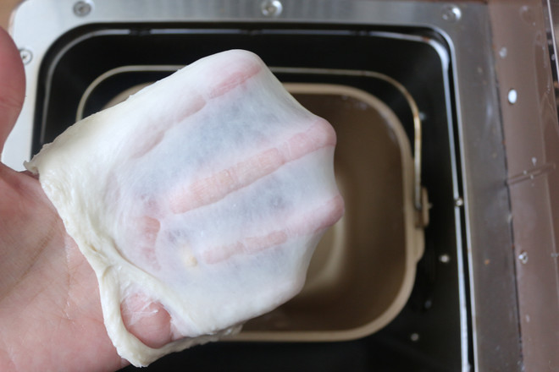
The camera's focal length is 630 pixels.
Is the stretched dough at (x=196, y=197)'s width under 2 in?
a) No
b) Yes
a
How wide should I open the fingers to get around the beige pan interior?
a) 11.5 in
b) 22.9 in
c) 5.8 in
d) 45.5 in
c
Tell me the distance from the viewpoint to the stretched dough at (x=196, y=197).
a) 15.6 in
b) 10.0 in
b
